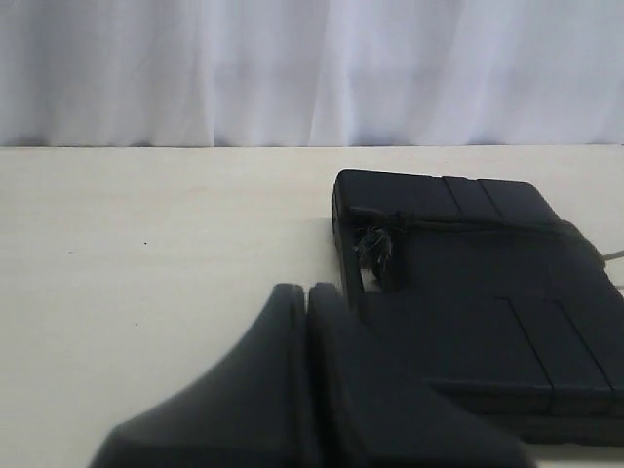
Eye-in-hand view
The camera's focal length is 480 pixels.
farther from camera (the spot at pixel (x=189, y=339) vs the spot at pixel (x=403, y=107)): the spot at pixel (x=403, y=107)
the spot at pixel (x=44, y=341) depth from viewpoint: 13.9 inches
distance camera to the spot at pixel (x=223, y=40): 23.6 inches
